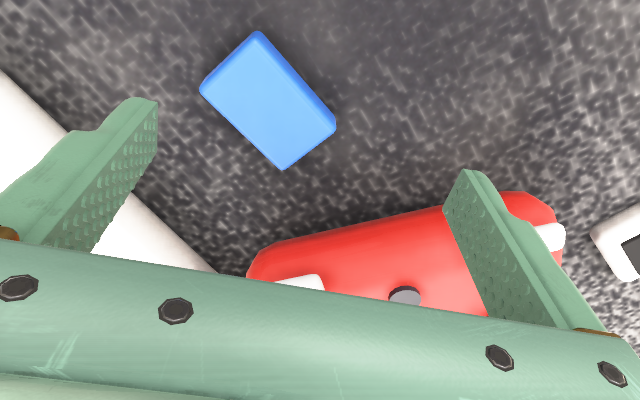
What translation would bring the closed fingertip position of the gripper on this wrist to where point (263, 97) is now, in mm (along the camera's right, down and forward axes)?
(-22, -30, 27)

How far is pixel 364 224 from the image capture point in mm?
219

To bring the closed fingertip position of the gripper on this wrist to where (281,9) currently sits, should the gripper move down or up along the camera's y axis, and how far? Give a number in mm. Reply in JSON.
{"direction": "up", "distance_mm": 65}

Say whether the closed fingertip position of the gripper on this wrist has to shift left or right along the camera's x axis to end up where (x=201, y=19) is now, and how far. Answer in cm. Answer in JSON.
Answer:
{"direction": "left", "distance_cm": 4.8}

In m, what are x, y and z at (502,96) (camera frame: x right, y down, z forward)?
(0.087, -0.049, 0.195)

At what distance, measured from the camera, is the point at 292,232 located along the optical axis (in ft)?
0.791

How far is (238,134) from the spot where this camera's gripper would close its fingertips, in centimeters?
6.7

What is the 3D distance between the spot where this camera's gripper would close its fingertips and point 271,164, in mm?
67

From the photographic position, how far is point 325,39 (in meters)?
0.179

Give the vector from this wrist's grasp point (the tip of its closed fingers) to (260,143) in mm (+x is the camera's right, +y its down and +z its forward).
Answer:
(-25, -11, 39)

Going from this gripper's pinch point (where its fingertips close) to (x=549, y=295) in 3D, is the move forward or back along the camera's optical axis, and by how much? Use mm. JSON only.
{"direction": "back", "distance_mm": 49}

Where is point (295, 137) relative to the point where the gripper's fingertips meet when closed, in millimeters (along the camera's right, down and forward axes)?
(-9, -14, 38)

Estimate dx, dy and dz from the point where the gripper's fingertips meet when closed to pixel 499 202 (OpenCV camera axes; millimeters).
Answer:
(63, 16, -14)

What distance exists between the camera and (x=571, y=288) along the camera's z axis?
0.107m

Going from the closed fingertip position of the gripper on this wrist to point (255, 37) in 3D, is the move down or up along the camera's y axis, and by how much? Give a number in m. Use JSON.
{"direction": "up", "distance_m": 0.051}

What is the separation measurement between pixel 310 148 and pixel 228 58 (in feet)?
0.175

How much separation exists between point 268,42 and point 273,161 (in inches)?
2.11

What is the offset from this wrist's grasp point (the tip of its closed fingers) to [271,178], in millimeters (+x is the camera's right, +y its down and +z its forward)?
(-23, 3, 68)

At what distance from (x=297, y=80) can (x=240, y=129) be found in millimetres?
34

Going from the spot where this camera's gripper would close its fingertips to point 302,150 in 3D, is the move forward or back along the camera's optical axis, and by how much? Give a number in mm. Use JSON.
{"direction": "forward", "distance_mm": 42}
